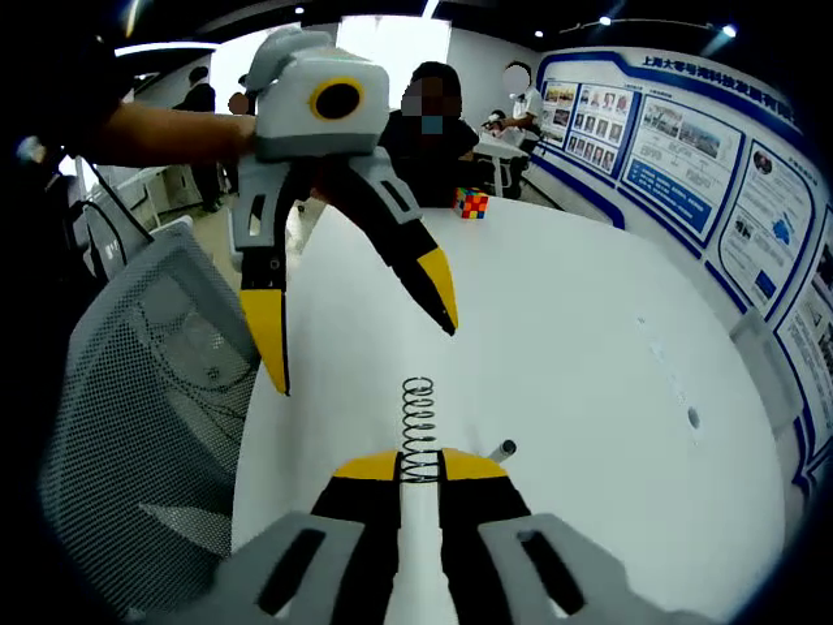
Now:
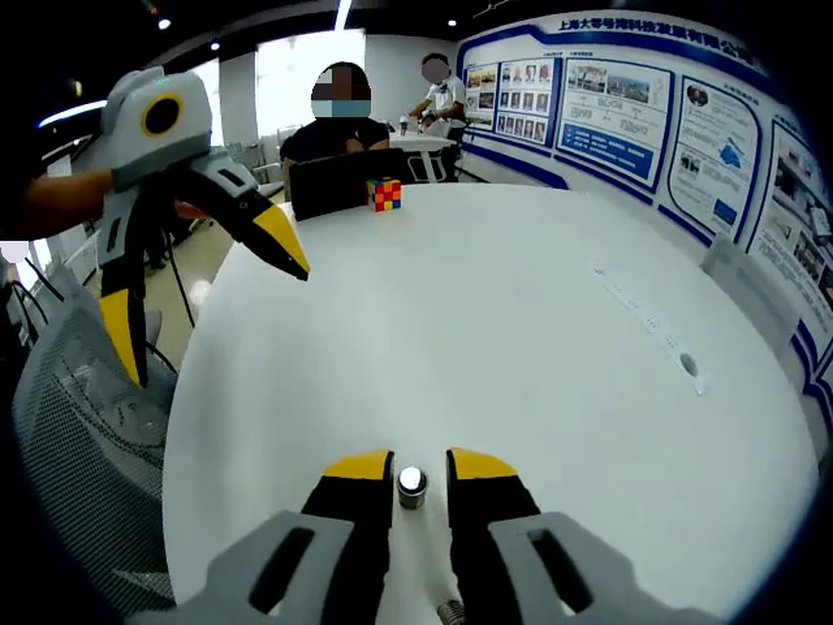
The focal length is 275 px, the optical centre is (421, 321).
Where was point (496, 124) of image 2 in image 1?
[567, 143]
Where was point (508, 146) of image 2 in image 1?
[575, 167]
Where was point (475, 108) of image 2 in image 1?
[549, 123]
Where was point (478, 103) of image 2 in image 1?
[552, 118]
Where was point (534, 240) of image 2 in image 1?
[594, 279]
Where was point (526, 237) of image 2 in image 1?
[588, 275]
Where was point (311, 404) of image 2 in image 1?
[410, 384]
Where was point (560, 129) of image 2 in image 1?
[628, 163]
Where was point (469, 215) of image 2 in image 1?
[542, 242]
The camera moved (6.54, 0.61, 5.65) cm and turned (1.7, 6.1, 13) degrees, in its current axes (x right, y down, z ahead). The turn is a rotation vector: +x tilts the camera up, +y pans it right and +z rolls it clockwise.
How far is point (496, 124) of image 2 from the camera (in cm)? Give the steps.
Match in image 1: (567, 143)
Lens distortion: too large to triangulate
Depth ≈ 285.3 cm
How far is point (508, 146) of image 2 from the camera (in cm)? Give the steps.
Match in image 1: (575, 167)
Lens distortion: too large to triangulate
Depth ≈ 281.7 cm
